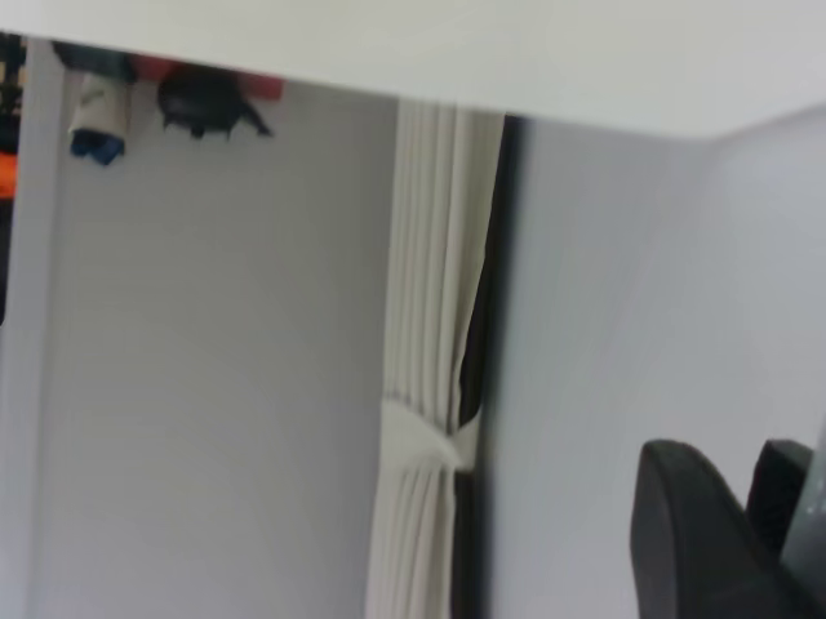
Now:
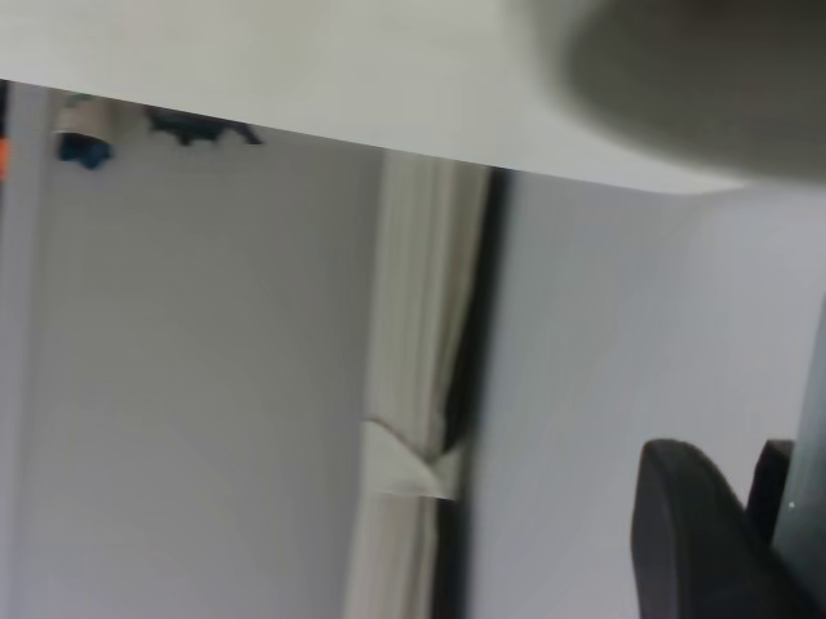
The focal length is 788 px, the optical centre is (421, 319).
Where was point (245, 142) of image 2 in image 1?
[257, 134]
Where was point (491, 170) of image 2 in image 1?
[497, 147]
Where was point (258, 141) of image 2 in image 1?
[269, 132]
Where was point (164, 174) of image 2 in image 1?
[176, 167]
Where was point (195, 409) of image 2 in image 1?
[214, 397]
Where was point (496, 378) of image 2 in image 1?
[510, 347]
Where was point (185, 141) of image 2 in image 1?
[196, 133]
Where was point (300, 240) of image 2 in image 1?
[310, 228]
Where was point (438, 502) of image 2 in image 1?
[456, 472]
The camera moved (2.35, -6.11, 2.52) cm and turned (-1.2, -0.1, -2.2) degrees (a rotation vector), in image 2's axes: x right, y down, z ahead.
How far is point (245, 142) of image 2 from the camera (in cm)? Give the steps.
In image 1: (257, 134)
Lens distortion: small
Without the rotation = (257, 134) rotated by (1.2, 0.1, 2.2) degrees = (265, 110)
Parallax in y = 110 - 142 = -32 px
Pixels from centre = 110 - 319 = -209 px
Depth = (focal length * move down - pixels from centre * move ahead) / parallax = (788 * (-6.11) - (-209) * 2.52) / (-32) = (-4814.68 - (-526.68)) / (-32) = -4288 / (-32) = 134.0 cm
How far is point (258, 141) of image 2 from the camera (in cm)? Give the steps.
In image 1: (269, 132)
Lens distortion: small
Without the rotation = (269, 132) rotated by (1.2, 0.1, 2.2) degrees = (277, 109)
Parallax in y = 109 - 141 = -32 px
Pixels from centre = 109 - 319 = -210 px
Depth = (focal length * move down - pixels from centre * move ahead) / parallax = (788 * (-6.11) - (-210) * 2.52) / (-32) = (-4814.68 - (-529.2)) / (-32) = -4285.48 / (-32) = 133.9 cm
